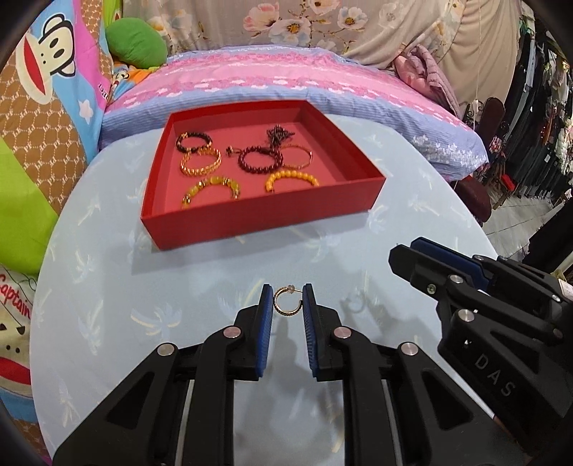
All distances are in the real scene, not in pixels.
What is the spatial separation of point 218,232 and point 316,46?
1.260 meters

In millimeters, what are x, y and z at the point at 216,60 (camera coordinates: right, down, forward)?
(-272, -668, 631)

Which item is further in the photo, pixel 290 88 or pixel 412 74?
pixel 412 74

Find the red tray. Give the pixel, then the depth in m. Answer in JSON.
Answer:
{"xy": [258, 219], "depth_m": 0.203}

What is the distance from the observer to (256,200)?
0.599 feet

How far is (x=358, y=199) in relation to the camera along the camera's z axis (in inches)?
8.89

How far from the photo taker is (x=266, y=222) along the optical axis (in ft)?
0.692

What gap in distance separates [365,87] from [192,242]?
680mm

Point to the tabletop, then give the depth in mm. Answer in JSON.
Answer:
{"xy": [107, 294], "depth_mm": 158}

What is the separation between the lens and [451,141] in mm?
512

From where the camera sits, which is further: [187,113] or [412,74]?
[412,74]

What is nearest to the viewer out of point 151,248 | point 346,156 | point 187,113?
point 151,248

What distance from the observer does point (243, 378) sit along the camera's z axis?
66 mm

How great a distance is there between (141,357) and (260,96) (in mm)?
485

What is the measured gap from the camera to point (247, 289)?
184 mm

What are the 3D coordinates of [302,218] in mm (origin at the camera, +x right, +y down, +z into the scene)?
(16, -15, 223)

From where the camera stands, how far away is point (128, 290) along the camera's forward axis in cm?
16.5

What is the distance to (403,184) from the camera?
29.6cm

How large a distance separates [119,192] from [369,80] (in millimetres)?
899
